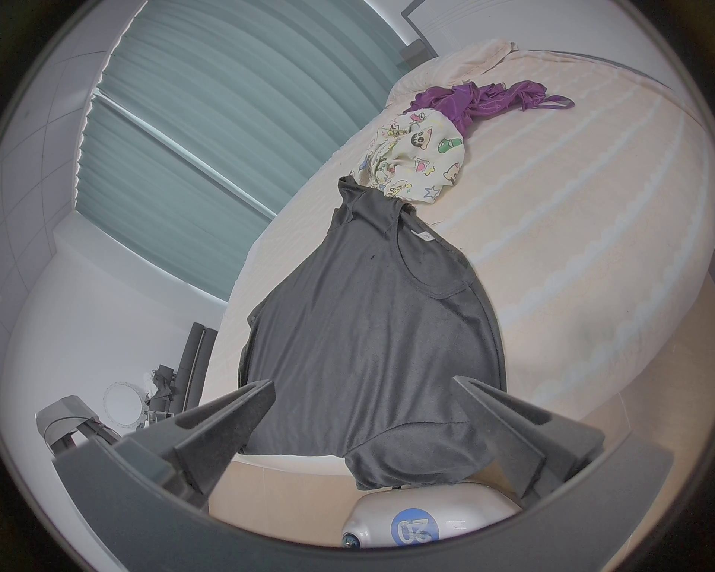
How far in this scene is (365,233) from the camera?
371 millimetres

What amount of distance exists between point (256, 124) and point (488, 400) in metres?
1.83

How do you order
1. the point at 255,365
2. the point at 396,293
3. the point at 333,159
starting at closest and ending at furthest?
1. the point at 396,293
2. the point at 255,365
3. the point at 333,159

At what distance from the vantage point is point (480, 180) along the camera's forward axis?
0.24m

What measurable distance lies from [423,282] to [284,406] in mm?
307

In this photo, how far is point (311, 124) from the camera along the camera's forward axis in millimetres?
1180

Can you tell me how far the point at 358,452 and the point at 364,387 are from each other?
0.256ft

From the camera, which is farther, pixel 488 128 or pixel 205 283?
pixel 205 283

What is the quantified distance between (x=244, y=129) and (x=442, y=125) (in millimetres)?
1605

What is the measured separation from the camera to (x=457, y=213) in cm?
24.6

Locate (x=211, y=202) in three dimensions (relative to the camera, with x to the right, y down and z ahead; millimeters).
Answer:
(-1360, -788, 1449)

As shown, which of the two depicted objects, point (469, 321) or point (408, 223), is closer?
point (469, 321)

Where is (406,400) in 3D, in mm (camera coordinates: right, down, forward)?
(50, 117, 177)

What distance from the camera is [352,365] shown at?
24.5cm

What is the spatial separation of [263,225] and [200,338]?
5.145 ft

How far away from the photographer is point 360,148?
2.462 feet

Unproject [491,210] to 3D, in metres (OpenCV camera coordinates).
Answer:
(0.174, -0.099, 0.209)

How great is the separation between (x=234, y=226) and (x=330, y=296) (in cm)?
187.2

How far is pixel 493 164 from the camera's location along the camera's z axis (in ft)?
0.76

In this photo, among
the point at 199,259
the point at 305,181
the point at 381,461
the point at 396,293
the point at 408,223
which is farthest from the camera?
the point at 199,259

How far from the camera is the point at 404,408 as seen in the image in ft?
0.57

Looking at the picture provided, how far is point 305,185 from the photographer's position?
1185 mm

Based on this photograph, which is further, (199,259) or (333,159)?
(199,259)
